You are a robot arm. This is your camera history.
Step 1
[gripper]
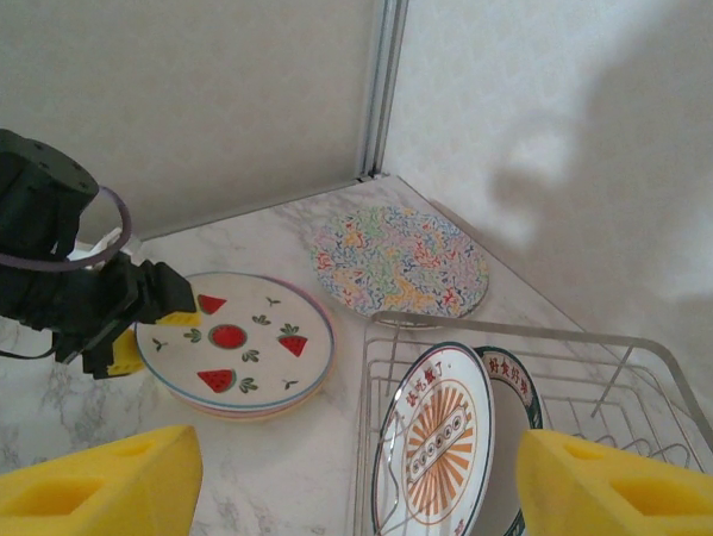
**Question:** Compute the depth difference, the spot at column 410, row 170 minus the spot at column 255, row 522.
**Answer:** 438 mm more distance.

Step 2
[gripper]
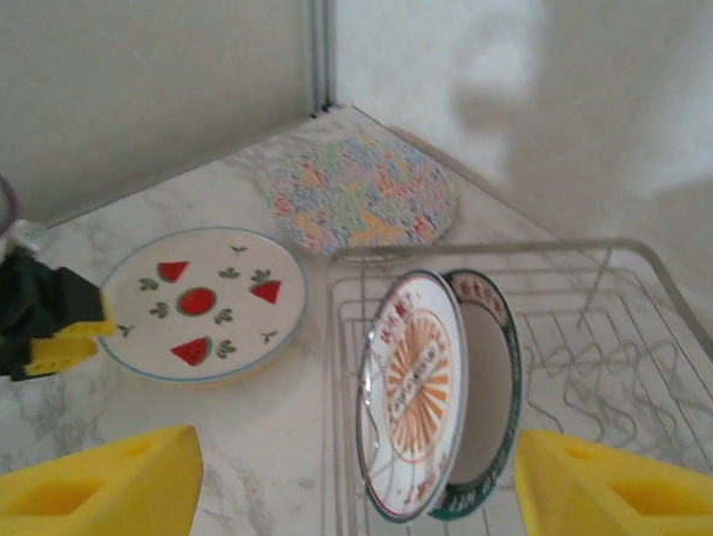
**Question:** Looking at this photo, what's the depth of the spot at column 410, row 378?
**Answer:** About 363 mm.

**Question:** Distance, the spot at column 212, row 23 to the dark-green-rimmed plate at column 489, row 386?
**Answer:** About 625 mm apart.

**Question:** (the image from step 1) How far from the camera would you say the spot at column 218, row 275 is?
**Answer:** It's 567 mm away.

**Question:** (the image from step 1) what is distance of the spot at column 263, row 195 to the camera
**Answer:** About 837 mm.

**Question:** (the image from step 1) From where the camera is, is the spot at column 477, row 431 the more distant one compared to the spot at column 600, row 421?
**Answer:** No

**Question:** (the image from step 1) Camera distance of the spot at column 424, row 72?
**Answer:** 738 mm or so.

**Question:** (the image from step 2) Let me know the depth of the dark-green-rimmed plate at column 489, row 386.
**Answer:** The dark-green-rimmed plate at column 489, row 386 sits about 308 mm away.

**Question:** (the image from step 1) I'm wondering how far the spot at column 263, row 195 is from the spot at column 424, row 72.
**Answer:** Roughly 342 mm in a straight line.

